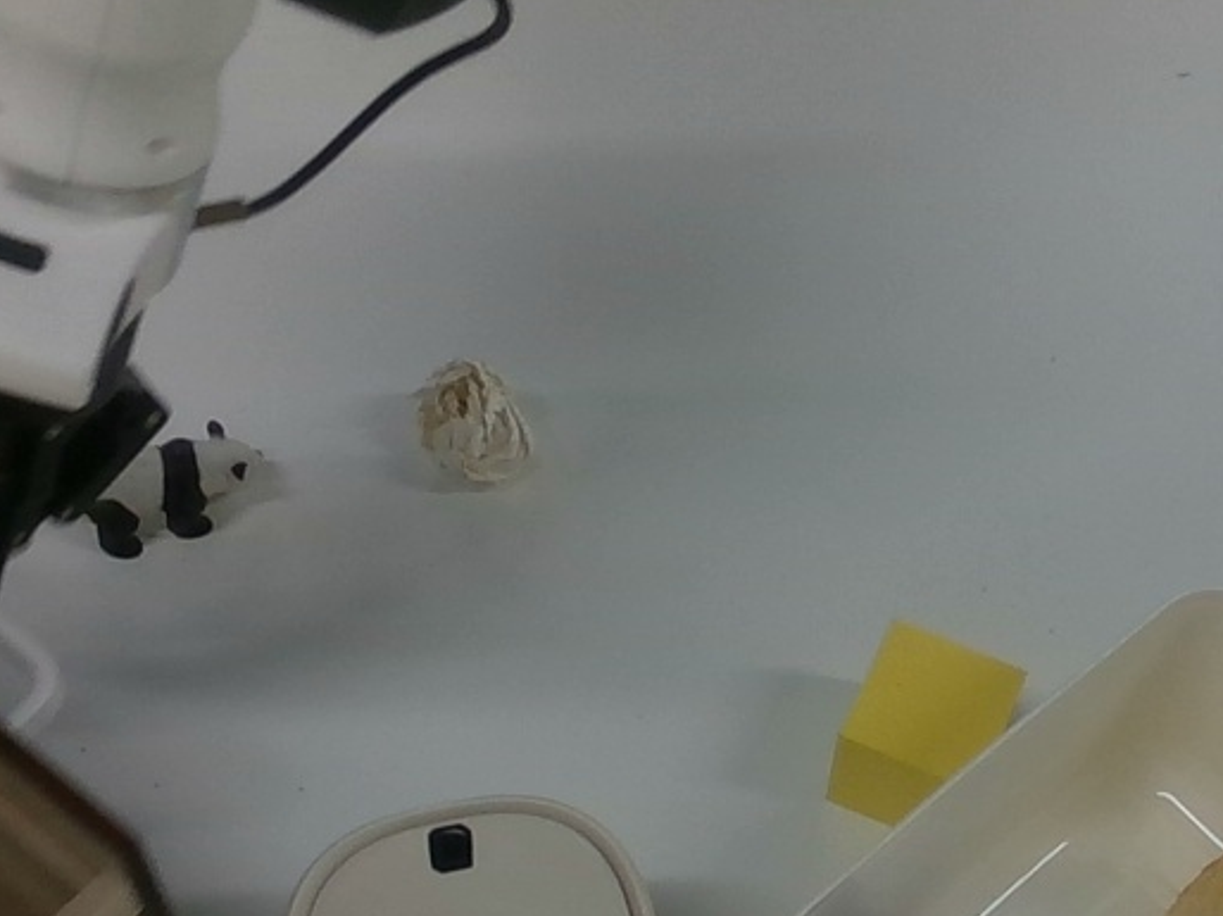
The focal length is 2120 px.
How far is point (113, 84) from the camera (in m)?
0.560
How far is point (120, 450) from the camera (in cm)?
74.8
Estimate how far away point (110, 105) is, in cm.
56.8
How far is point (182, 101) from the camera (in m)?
0.581
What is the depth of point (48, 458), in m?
0.716
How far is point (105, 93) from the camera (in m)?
0.563
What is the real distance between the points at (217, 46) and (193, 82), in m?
0.012
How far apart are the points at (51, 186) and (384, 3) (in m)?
0.128
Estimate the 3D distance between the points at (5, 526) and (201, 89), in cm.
21.8
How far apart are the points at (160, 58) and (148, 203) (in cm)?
5.1
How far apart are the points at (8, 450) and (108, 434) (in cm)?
4.4
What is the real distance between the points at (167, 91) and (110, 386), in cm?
13.1
